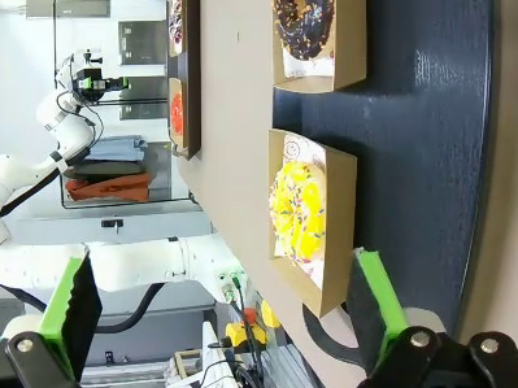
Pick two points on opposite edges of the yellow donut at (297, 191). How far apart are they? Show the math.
True size: about 8.8 cm
Edge pixels: (297, 162), (297, 260)
Size in pixels = 260 - 162 = 98 px
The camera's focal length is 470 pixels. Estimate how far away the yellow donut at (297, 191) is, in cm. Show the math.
Distance = focal length * true size / size in pixels = 470 * 8.8 / 98 = 42.2 cm
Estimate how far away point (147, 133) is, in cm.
446.7
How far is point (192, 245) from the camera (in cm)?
113.9
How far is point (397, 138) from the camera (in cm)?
30.7
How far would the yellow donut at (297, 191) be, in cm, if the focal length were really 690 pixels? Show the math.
Distance = focal length * true size / size in pixels = 690 * 8.8 / 98 = 62.0 cm
